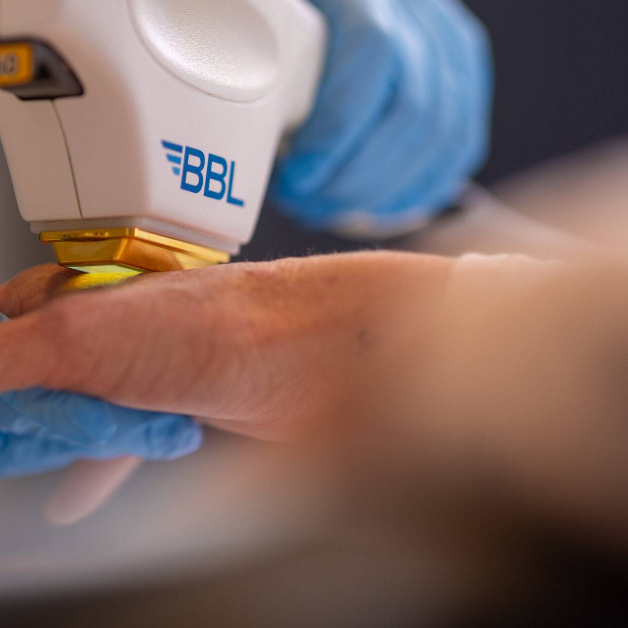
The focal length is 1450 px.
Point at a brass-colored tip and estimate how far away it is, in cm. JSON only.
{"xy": [128, 250], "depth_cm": 37.6}
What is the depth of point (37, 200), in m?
0.381
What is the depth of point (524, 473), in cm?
33.7
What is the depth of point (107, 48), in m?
0.353
